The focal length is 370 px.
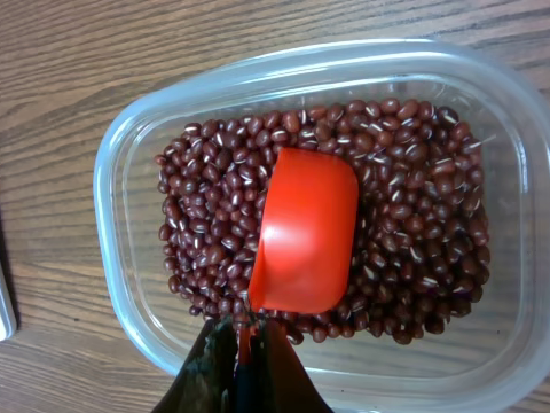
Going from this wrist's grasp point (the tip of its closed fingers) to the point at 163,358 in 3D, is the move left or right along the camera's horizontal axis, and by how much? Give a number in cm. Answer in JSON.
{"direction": "left", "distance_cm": 4.0}

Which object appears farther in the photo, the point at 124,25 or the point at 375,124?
the point at 124,25

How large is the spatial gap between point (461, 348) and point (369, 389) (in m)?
0.05

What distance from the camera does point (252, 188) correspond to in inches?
6.12

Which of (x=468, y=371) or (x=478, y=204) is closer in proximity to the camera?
(x=478, y=204)

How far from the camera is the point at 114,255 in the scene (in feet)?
0.49

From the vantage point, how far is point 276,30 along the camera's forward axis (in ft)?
0.61

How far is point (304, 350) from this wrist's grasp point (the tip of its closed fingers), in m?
0.12

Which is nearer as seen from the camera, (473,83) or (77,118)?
(473,83)

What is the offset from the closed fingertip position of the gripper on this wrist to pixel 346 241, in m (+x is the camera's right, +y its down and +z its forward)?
(0.030, -0.022, 0.038)

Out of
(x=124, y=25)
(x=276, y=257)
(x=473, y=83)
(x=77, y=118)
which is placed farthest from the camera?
(x=77, y=118)

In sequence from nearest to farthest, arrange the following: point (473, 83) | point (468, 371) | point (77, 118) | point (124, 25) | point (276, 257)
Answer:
point (276, 257) → point (473, 83) → point (468, 371) → point (124, 25) → point (77, 118)

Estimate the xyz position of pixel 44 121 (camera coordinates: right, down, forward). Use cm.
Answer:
(-16.1, -6.0, 24.9)

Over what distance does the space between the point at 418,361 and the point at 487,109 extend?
122 mm

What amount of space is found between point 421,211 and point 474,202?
0.060 ft

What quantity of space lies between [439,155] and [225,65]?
0.394 ft

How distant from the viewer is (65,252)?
0.856 feet

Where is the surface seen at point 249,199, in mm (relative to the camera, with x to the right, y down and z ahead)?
(-11, -3, 156)

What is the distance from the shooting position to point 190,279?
0.17m

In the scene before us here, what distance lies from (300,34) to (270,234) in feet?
0.36

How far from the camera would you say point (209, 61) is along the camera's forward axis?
7.90 inches

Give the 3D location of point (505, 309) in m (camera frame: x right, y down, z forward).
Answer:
(0.103, 0.046, 0.171)

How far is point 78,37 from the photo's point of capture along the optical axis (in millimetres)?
228

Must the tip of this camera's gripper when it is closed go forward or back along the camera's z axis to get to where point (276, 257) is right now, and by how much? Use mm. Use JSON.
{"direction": "forward", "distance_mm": 30}

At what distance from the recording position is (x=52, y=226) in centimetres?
26.2

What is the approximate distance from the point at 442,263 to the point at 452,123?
2.00 inches

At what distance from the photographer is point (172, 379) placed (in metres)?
0.24
